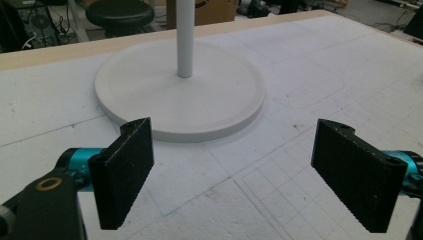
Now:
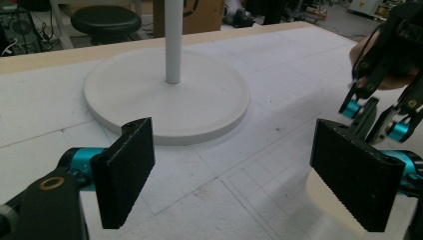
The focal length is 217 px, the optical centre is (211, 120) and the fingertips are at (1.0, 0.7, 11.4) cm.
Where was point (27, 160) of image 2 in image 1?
[38, 156]
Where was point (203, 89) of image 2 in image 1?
[215, 83]
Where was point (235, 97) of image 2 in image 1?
[250, 91]
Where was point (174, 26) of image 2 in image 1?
[185, 16]
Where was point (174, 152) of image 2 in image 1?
[185, 149]
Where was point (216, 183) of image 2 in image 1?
[229, 183]
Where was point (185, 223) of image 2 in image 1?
[195, 226]
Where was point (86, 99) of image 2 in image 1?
[96, 94]
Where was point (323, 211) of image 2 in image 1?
[345, 217]
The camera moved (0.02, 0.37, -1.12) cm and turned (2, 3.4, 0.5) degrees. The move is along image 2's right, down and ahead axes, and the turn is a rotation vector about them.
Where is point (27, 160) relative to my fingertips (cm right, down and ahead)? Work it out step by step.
Match in image 1: (38, 156)
Lens distortion: small
Without the rotation = (38, 156) rotated by (-2, -3.4, -0.5) degrees = (15, 168)
Shift in x = 15 − 27 = -12 px
Pixels from centre = 15 − 211 = -196 px
Depth = (focal length × move right − pixels from centre × move ahead) ÷ shift = (217 × 0.02 − (-196) × (-1.12)) ÷ (-12) = (4.34 − 219.52) ÷ (-12) = -215.18 ÷ (-12) = 17.9 cm
Right of the camera ≈ -15.3 cm
Down from the camera ≈ 3.4 cm
Offset = (right, down, depth) − fingertips = (-15.3, 3.4, 17.9) − (1.0, 0.7, 11.4) = (-16.3, 2.7, 6.5) cm
Between the fingers? no
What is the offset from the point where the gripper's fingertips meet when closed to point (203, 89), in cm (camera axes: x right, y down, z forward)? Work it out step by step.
Match in image 1: (215, 83)
Lens distortion: small
Without the rotation = (215, 83) rotated by (-2, -3.4, -0.5) degrees = (202, 91)
Shift in y = 91 − 89 = 2 px, too small to triangulate
Depth ≈ 28.4 cm
Right of the camera = (x − centre x) × depth ÷ focal length = (203 − 211) × 28.4 ÷ 217 = -1.0 cm
Down from the camera = (y − centre y) × depth ÷ focal length = (89 − 120) × 28.4 ÷ 217 = -4.1 cm
Offset = (right, down, depth) − fingertips = (-1.0, -4.1, 28.4) − (1.0, 0.7, 11.4) = (-2.0, -4.8, 17.0) cm
Between the fingers? no
